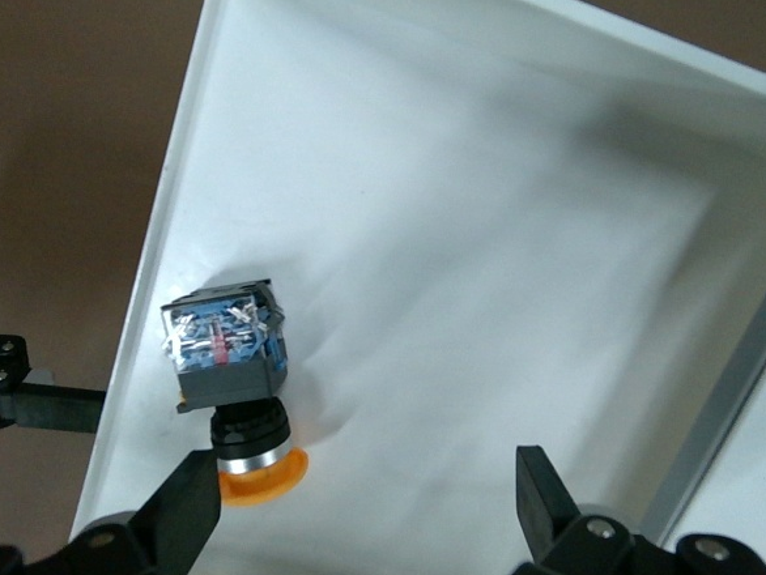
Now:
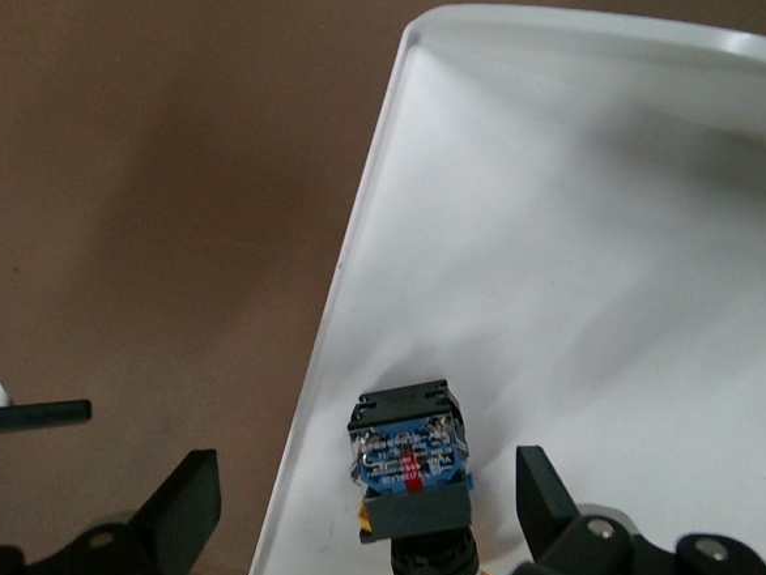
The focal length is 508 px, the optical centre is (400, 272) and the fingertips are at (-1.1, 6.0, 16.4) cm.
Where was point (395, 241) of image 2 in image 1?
[220, 149]
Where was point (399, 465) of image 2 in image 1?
[207, 342]
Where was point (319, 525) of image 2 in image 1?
[161, 411]
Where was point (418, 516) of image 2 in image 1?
[226, 388]
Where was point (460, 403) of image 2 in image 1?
[279, 298]
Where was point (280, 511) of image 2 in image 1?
[121, 397]
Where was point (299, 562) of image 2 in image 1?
[143, 445]
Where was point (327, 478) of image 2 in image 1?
[164, 365]
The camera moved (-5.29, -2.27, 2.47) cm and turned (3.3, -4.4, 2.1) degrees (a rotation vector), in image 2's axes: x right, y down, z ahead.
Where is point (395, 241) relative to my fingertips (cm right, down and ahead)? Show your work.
In image 1: (220, 149)
Lens distortion: small
With the camera's turn undone = (220, 149) rotated by (-3.3, 4.4, -2.1) degrees = (261, 188)
Disparity in x = 261 - 395 = -134 px
Pixels from centre = 261 - 400 = -139 px
Depth = (focal length * move right - pixels from centre * move ahead) / disparity = (508 * (-5.29) - (-139) * 2.47) / (-134) = (-2687.32 - (-343.33)) / (-134) = -2343.99 / (-134) = 17.5 cm
Right of the camera = (x - centre x) * depth / focal length = (395 - 400) * 17.5 / 508 = -0.2 cm
Down from the camera = (y - centre y) * depth / focal length = (241 - 272) * 17.5 / 508 = -1.1 cm
Offset = (right, down, depth) - fingertips = (-0.2, -1.1, 17.5) - (-1.1, 6.0, 16.4) = (0.9, -7.1, 1.1) cm
Between the fingers? no
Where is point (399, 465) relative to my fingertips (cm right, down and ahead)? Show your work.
In image 1: (207, 342)
Lens distortion: small
With the camera's turn undone = (207, 342) rotated by (-3.3, 4.4, -2.1) degrees = (252, 376)
Disparity in x = 252 - 399 = -147 px
Pixels from centre = 252 - 400 = -148 px
Depth = (focal length * move right - pixels from centre * move ahead) / disparity = (508 * (-5.29) - (-148) * 2.47) / (-147) = (-2687.32 - (-365.56)) / (-147) = -2321.76 / (-147) = 15.8 cm
Right of the camera = (x - centre x) * depth / focal length = (399 - 400) * 15.8 / 508 = 0.0 cm
Down from the camera = (y - centre y) * depth / focal length = (465 - 272) * 15.8 / 508 = 6.0 cm
Offset = (right, down, depth) - fingertips = (0.0, 6.0, 15.8) - (-1.1, 6.0, 16.4) = (1.1, 0.0, -0.6) cm
Between the fingers? yes
